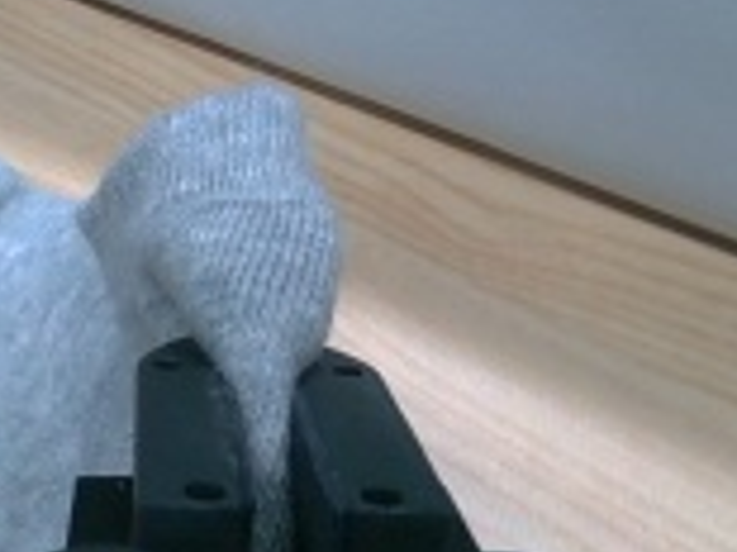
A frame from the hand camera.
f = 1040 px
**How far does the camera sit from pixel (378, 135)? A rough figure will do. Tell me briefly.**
Pixel (378, 135) has a depth from the camera of 0.21 m.

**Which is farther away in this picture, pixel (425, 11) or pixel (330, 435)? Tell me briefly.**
Of pixel (425, 11) and pixel (330, 435), the more remote from the camera is pixel (425, 11).

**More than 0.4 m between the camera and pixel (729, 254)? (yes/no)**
No.

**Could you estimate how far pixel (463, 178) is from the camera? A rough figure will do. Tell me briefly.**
From the lens, pixel (463, 178) is about 0.20 m away.

